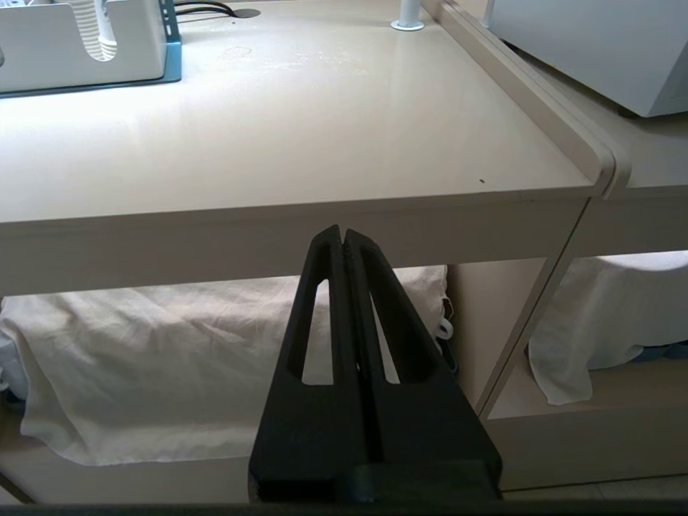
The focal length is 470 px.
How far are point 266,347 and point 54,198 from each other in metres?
0.41

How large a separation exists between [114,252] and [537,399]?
76.0cm

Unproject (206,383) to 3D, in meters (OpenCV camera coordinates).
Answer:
(-0.229, 0.207, 0.752)

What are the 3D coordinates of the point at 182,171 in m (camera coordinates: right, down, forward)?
(-0.164, -0.088, 0.462)

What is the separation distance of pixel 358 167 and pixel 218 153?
14.9 cm

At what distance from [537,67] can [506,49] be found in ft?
0.19

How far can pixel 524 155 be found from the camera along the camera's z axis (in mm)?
509

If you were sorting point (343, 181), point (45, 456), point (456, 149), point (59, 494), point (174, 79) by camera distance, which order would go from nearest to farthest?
point (343, 181), point (456, 149), point (174, 79), point (45, 456), point (59, 494)

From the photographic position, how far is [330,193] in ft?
1.46

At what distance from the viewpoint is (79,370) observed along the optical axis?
0.71m

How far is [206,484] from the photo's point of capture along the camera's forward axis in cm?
83.1

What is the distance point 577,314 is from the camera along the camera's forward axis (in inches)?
32.67

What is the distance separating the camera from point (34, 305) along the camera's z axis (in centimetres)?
71.0

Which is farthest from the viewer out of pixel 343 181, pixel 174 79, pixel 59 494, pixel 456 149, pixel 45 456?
pixel 59 494

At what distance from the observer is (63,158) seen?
18.68 inches

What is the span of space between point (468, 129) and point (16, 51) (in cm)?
56.2

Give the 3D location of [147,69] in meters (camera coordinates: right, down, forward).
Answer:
(-0.263, -0.253, 0.606)

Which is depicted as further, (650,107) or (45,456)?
(45,456)

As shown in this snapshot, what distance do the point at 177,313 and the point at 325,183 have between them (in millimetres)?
404

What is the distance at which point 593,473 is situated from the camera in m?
1.10

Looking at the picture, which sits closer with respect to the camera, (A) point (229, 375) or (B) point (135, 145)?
(B) point (135, 145)

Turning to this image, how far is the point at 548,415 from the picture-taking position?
0.85 metres

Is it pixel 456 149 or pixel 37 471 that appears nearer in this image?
pixel 456 149
